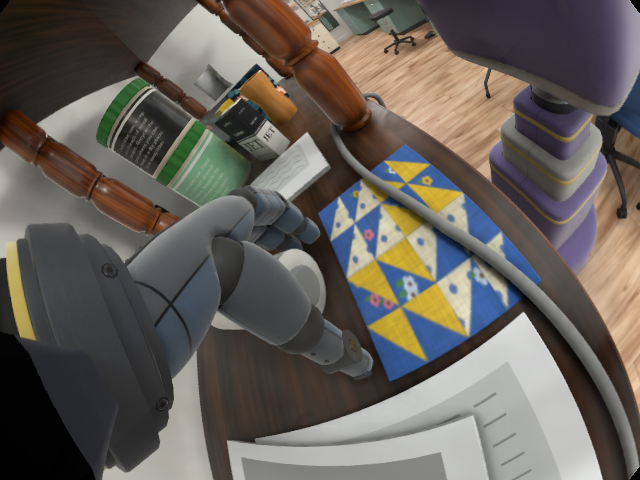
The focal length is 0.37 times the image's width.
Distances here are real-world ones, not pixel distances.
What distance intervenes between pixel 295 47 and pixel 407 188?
153 millimetres

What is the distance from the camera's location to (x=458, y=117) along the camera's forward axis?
4.135 ft

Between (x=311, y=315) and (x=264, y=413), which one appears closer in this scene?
(x=311, y=315)

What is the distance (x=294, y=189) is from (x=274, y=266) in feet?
0.594

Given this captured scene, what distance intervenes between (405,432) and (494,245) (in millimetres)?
111

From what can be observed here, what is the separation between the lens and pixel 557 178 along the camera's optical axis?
341 millimetres

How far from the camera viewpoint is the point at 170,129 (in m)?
0.258

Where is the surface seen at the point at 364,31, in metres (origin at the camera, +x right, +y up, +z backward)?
(0.829, 3.886, -3.137)

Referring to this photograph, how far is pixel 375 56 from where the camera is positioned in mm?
2460

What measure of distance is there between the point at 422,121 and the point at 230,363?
5.882 feet

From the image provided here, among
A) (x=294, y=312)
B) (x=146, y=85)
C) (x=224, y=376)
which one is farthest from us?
(x=146, y=85)

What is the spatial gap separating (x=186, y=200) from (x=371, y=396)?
54.2 cm

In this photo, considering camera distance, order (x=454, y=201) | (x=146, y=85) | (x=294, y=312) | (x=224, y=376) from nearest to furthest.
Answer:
(x=294, y=312)
(x=454, y=201)
(x=224, y=376)
(x=146, y=85)

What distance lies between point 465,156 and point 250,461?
1.499 meters

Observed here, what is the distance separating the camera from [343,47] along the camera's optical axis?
3.506 metres

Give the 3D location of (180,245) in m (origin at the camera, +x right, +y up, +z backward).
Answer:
(-0.038, -0.002, -0.057)

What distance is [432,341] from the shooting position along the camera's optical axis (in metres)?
0.108

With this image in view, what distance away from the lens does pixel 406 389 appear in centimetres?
10.5

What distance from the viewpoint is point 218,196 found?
13.47 inches

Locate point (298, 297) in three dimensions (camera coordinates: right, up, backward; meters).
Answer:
(-0.008, -0.020, -0.081)

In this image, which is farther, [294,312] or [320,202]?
[320,202]

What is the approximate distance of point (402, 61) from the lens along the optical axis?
78.97 inches

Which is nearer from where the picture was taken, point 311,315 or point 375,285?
point 311,315
